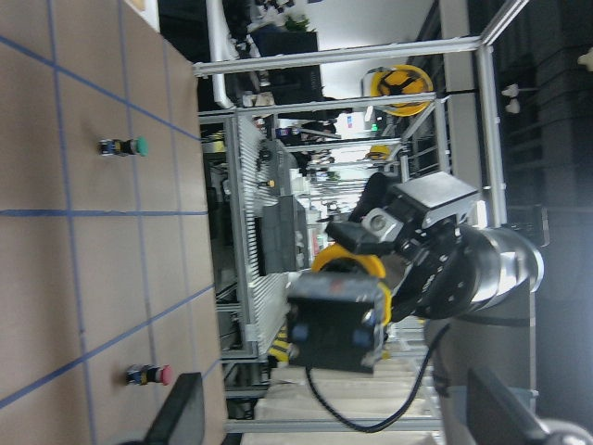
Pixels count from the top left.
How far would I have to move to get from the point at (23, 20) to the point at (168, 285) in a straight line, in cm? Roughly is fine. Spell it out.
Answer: Sixty-three centimetres.
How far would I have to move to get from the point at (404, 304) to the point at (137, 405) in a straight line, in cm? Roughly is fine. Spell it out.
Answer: Seventy-two centimetres.
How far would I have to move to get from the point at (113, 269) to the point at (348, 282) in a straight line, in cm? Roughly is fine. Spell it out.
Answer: Sixty-five centimetres.
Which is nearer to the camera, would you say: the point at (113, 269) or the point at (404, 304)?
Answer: The point at (404, 304).
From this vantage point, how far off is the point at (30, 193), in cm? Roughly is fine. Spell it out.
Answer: Sixty-one centimetres.
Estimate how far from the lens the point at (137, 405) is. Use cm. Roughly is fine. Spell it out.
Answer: Eighty-seven centimetres.
